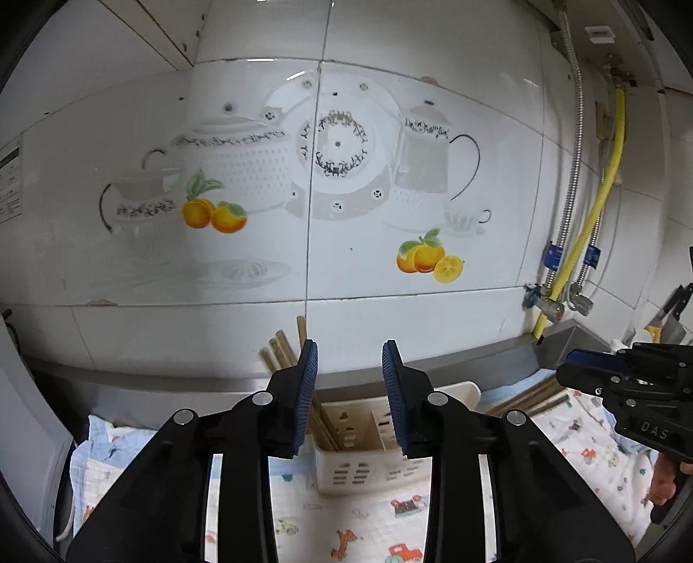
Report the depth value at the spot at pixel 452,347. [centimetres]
38.6 cm
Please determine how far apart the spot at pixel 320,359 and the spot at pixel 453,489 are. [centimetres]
28.9 cm
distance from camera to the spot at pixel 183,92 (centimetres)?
16.3 cm
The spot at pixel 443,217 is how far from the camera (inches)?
11.4 in
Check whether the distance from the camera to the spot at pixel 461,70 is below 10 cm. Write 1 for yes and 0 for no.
0
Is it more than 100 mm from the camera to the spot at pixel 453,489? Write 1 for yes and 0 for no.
0
